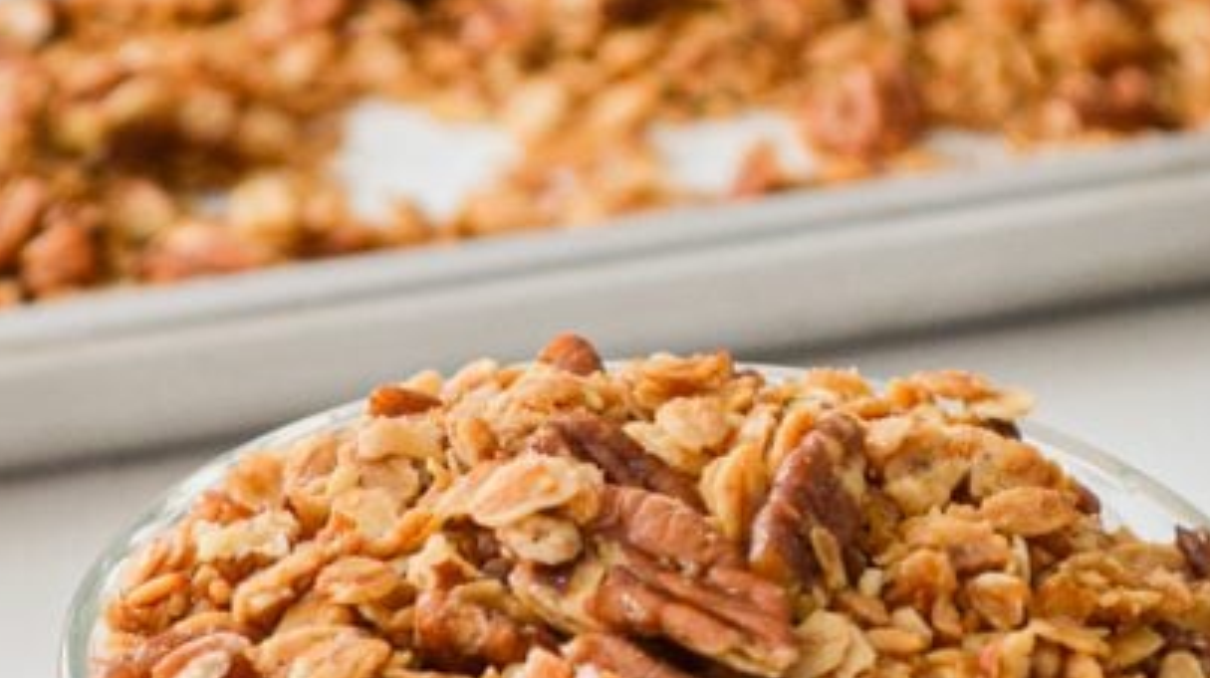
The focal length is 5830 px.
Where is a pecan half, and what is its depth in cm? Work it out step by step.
Pixel: (697, 613)
Edge pixels: (593, 589), (793, 637)
Size in pixels = √((793 - 593)² + (637 - 589)²) = 206 px
Real size ≈ 1.8 cm
Depth = focal length · real size / size in pixels = 5830 · 1.8 / 206 = 50.9 cm
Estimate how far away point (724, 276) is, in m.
0.704
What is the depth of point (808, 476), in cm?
51.4
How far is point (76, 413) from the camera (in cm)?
69.6
